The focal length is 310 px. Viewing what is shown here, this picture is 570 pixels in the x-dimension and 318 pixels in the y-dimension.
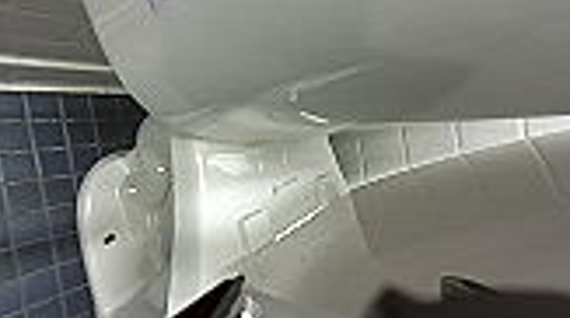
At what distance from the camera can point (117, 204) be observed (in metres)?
0.640

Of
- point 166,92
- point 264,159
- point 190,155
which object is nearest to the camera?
point 166,92

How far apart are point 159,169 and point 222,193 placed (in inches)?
10.58

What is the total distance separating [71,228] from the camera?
58.8 cm

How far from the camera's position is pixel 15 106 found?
55.4 centimetres

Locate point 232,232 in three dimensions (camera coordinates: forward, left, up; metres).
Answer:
(0.324, 0.055, -0.077)

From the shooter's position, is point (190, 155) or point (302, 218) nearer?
point (190, 155)

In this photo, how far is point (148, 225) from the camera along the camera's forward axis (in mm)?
650

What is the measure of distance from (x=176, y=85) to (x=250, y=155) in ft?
0.462

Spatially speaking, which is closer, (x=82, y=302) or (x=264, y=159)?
(x=264, y=159)

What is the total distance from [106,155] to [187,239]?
1.523 ft

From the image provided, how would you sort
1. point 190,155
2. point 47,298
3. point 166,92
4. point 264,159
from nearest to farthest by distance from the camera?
point 166,92, point 190,155, point 264,159, point 47,298

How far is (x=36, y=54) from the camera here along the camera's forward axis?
50.7cm

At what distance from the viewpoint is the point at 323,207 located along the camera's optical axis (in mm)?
448

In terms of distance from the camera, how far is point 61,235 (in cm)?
57.3

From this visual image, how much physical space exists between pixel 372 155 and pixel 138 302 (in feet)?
1.757

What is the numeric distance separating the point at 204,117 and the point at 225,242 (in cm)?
13.2

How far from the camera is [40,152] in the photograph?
57.1 cm

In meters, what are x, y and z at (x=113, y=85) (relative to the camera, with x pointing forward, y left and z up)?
(0.679, 0.372, 0.159)

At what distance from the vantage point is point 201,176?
310 mm

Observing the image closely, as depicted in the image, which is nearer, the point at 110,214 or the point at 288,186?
the point at 288,186

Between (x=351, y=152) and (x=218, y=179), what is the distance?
36.6 centimetres

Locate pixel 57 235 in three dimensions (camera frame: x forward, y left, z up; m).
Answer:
(0.568, 0.420, -0.143)
